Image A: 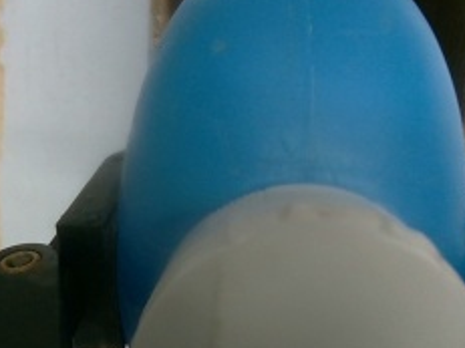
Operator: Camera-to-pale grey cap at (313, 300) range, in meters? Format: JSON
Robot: {"estimate_m": 0.057}
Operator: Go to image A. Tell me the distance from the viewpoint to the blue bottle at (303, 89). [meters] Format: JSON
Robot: {"estimate_m": 0.078}
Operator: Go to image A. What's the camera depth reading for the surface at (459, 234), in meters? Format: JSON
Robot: {"estimate_m": 0.085}
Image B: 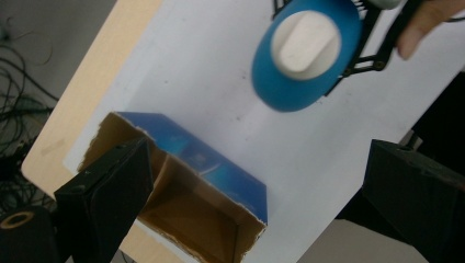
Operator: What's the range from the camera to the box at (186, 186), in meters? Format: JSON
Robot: {"estimate_m": 0.470}
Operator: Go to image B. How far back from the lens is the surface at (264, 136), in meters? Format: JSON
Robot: {"estimate_m": 0.448}
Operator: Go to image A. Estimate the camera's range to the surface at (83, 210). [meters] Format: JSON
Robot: {"estimate_m": 0.091}
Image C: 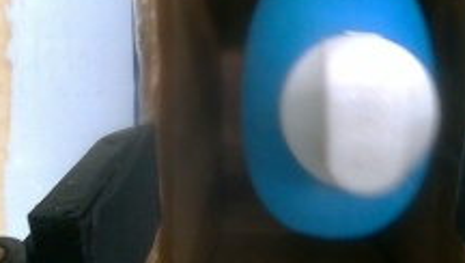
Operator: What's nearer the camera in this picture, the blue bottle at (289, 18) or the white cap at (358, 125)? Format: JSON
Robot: {"estimate": "white cap"}
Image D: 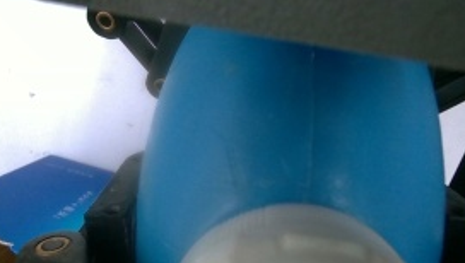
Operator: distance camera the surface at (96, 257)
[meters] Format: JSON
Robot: {"estimate_m": 0.074}
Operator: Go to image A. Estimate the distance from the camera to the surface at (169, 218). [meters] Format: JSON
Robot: {"estimate_m": 0.081}
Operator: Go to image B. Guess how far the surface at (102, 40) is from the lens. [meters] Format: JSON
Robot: {"estimate_m": 0.481}
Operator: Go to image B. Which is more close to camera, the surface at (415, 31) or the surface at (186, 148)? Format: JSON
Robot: {"estimate": "surface at (415, 31)"}
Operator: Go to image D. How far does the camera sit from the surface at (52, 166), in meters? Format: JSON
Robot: {"estimate_m": 0.350}
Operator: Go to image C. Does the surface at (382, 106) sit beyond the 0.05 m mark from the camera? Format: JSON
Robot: {"estimate": true}
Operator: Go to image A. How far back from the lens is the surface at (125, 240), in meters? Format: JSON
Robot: {"estimate_m": 0.087}
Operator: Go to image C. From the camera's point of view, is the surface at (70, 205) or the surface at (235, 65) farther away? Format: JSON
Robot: {"estimate": "surface at (235, 65)"}
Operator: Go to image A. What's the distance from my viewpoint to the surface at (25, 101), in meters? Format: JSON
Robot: {"estimate_m": 0.290}
